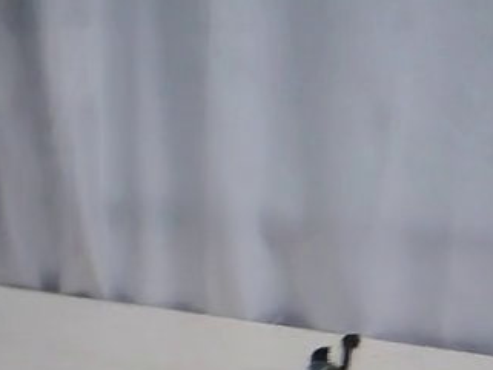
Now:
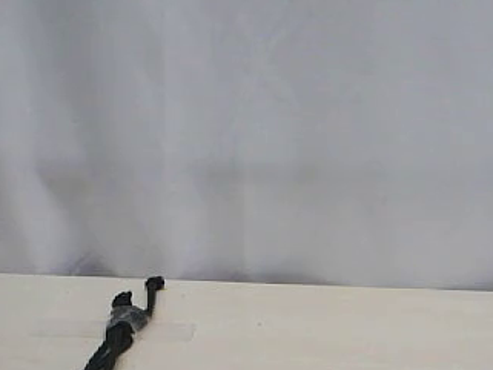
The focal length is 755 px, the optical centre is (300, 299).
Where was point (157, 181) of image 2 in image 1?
[365, 243]
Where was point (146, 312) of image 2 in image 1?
[341, 369]
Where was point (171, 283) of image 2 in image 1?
[366, 342]
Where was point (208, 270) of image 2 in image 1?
[404, 334]
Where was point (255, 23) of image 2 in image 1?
[482, 98]
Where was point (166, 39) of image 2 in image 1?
[391, 110]
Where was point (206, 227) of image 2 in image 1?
[408, 292]
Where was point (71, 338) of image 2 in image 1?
out of view
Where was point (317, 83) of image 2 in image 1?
out of view
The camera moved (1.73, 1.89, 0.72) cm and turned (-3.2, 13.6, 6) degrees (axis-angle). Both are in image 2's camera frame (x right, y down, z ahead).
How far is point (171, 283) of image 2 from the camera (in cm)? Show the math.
Same point in image 1: (366, 342)
Lens distortion: small
Corrected for the turn = (366, 342) rotated by (3.2, -13.6, -6) degrees = (188, 302)
Shift in y = 302 - 283 = 19 px
Pixels from centre = 302 - 299 = 3 px
Depth = (focal length * move down - pixels from centre * move ahead) / shift = (755 * 1.89 - 3 * 0.72) / 19 = (1426.95 - 2.16) / 19 = 1424.79 / 19 = 75.0 cm
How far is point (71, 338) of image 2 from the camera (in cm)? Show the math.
Same point in image 1: out of view, so can't triangulate
Estimated depth: about 65.4 cm
